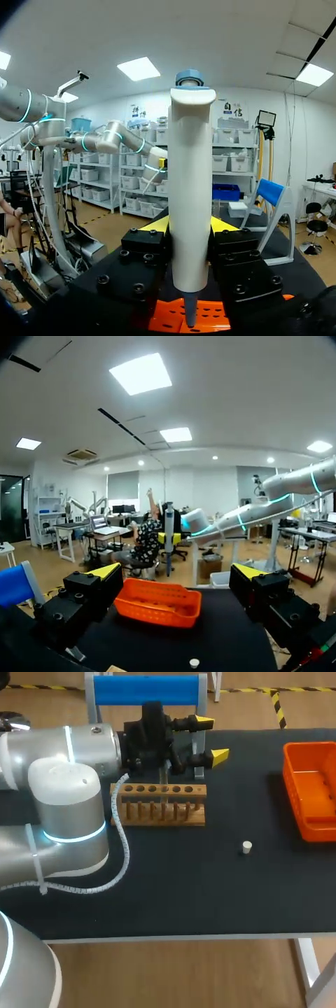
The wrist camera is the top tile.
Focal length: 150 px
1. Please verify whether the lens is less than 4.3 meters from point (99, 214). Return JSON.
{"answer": true}
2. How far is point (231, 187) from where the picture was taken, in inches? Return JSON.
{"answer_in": 94.0}
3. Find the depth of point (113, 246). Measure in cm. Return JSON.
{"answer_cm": 160.3}
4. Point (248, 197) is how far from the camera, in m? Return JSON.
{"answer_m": 2.092}
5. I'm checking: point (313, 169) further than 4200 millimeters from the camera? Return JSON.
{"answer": false}
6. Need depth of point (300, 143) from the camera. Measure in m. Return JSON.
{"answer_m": 1.997}
